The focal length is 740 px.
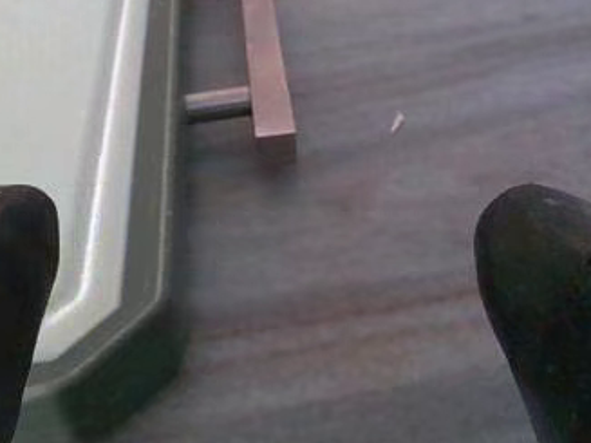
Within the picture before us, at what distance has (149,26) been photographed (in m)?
0.221

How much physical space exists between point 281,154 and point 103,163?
0.047 metres

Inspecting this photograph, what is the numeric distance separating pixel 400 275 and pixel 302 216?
0.096ft

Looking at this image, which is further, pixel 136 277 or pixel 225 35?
pixel 225 35

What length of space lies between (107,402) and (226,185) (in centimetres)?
7.1

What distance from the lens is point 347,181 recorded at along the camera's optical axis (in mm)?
189

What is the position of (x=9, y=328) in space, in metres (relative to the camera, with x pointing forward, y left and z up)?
(0.081, 0.032, -0.012)

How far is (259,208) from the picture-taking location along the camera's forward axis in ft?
0.601

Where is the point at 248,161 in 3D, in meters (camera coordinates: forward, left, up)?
(0.196, 0.013, 0.016)

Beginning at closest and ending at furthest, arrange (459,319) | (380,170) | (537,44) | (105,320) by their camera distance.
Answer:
(105,320)
(459,319)
(380,170)
(537,44)

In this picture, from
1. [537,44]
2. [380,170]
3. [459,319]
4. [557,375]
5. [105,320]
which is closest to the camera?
[557,375]

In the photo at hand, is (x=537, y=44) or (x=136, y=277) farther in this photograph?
(x=537, y=44)

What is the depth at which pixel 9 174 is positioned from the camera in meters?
0.172

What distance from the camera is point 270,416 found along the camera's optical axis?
5.57 inches

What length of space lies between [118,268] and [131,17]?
112 millimetres

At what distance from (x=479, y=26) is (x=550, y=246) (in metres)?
0.173

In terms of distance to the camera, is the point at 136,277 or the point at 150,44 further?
the point at 150,44

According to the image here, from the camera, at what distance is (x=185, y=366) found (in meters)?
0.150

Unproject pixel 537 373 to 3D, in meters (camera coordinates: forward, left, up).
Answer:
(0.087, -0.027, -0.017)

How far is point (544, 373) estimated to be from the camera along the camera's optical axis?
3.34 inches

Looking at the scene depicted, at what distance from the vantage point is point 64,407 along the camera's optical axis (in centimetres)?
13.0

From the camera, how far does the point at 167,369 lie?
0.148 m

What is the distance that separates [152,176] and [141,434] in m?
0.059
